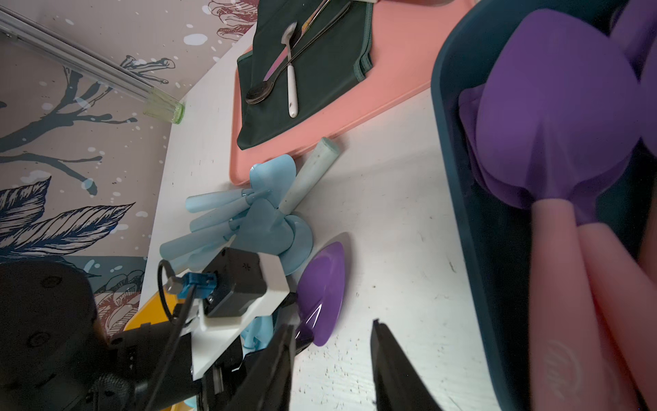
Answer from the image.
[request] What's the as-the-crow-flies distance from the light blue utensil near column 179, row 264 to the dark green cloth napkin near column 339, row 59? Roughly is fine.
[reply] Close to 35 cm.
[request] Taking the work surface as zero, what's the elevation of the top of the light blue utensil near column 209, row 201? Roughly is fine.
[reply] Its top is 6 cm up.
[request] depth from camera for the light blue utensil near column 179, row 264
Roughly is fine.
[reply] Looks like 33 cm.
